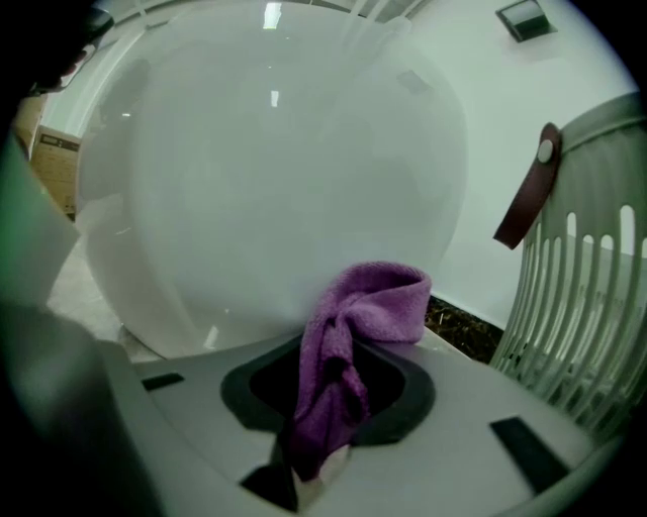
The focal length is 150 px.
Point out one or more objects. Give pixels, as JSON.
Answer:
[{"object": "toilet", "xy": [272, 173]}, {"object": "cloth", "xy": [355, 323]}]

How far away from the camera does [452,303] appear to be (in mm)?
311

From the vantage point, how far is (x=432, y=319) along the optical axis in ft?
1.167

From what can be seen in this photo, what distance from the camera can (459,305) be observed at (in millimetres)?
293

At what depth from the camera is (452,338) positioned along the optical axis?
28.7 cm
